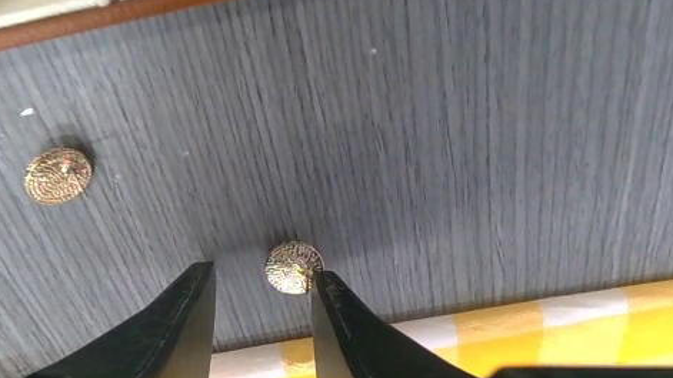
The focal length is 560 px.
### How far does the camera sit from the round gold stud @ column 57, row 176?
Roughly 12.7 centimetres.

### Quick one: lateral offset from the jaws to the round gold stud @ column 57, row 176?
Maybe 4.6 centimetres left.

